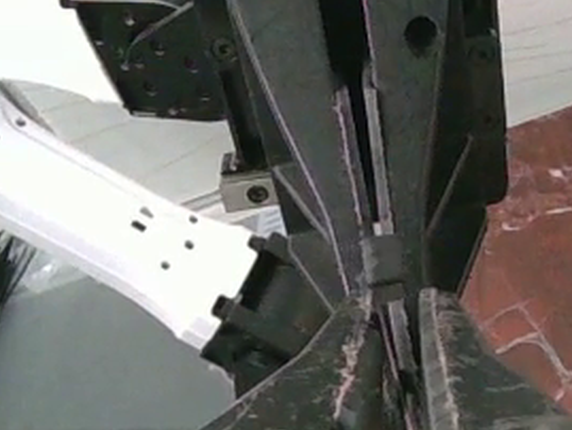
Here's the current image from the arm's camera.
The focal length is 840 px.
Looking through the camera, the spot at pixel (83,420) is about 70.4 centimeters away.
Measured from the camera, the spot at pixel (368,213) is 16.9 centimeters away.
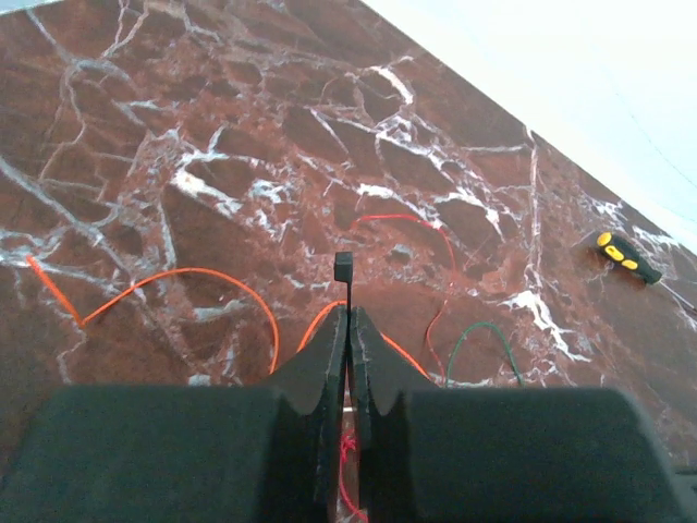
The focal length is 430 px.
Looking through the camera, the spot at pixel (490,288) is about 36.9 centimeters away.
Measured from the camera, the spot at pixel (456,34) is 56.1 centimeters away.
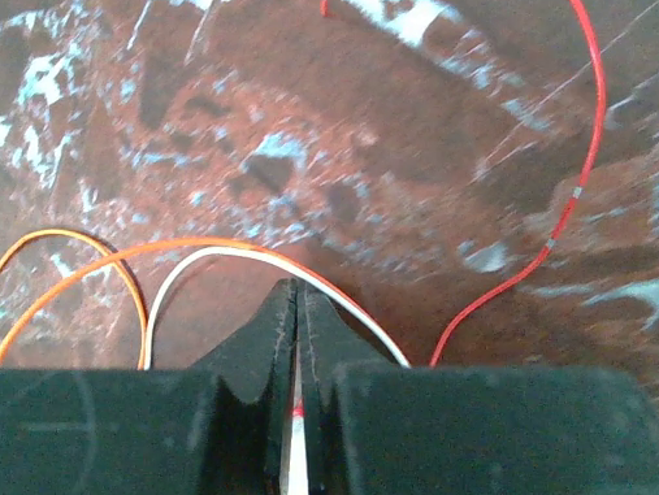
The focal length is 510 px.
Looking through the camera, the spot at pixel (551,53) is about 13.1 centimeters away.
Measured from the camera, the spot at pixel (50,354) is 19.4 centimeters away.
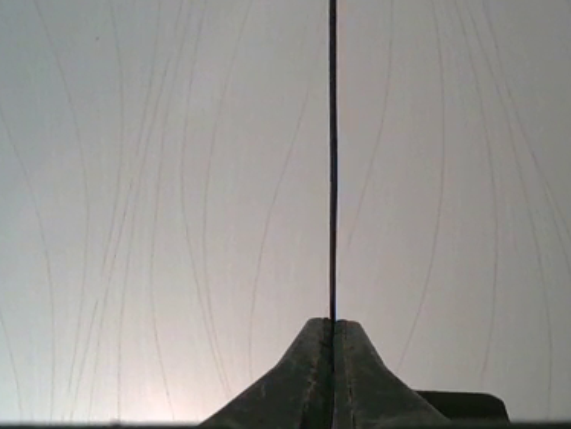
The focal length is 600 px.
Looking through the camera, the spot at pixel (100,200) is about 75.9 centimeters away.
Measured from the camera, the spot at pixel (14,158) is 79.0 centimeters away.
